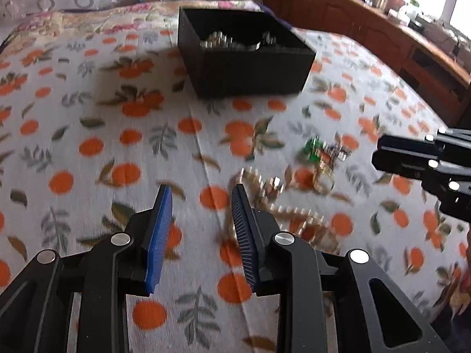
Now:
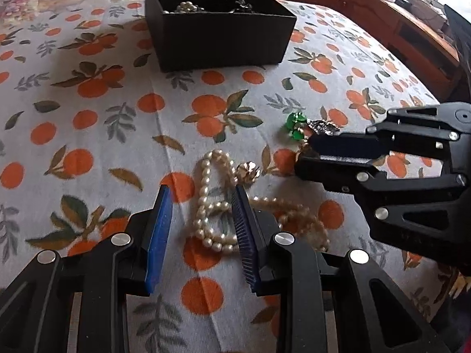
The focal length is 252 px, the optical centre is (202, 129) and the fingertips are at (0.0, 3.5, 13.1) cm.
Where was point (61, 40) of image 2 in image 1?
[100, 62]
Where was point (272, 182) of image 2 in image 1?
[292, 196]
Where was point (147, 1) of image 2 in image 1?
[181, 32]
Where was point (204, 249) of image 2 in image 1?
[237, 249]
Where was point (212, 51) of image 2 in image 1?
[242, 81]
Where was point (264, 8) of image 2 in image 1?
[287, 43]
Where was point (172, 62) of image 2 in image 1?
[207, 89]
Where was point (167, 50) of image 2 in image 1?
[204, 80]
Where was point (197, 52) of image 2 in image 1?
[229, 82]
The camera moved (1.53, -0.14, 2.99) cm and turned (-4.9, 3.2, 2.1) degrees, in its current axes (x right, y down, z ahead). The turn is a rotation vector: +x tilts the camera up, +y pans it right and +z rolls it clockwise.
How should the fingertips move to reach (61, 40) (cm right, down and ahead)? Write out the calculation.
Match in image 1: (100, 62)
Lens distortion: too large to triangulate
Depth by eye: about 24.4 cm
Right of the camera: about -16.3 cm
Down from the camera: about -10.2 cm
From the fingertips = (right, down, depth) - fingertips = (-16.3, -10.2, 24.4) - (0.0, 3.5, 13.1) = (-16.3, -13.7, 11.3) cm
Between the fingers? no
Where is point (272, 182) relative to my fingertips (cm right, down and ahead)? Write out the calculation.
Match in image 1: (292, 196)
Lens distortion: too large to triangulate
Depth by eye: about 15.7 cm
Right of the camera: about 4.5 cm
Down from the camera: about 3.5 cm
From the fingertips = (right, down, depth) - fingertips = (4.5, 3.5, 15.7) - (0.0, 3.5, 13.1) = (4.5, 0.0, 2.6) cm
Between the fingers? no
